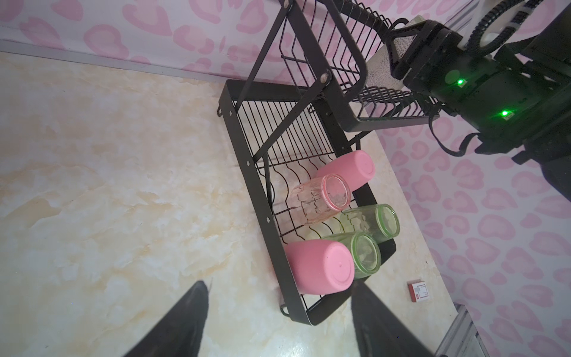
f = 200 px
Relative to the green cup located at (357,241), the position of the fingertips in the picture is lower.
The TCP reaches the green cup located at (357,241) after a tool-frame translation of 13.6 cm right, 14.7 cm down and 19.0 cm forward.
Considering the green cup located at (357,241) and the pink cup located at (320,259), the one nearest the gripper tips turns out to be the pink cup.
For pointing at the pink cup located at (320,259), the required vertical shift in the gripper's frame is down.
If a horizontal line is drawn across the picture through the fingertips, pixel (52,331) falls below it.
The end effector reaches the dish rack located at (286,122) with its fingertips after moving 1.4 cm right, 3.5 cm up and 19.3 cm forward.
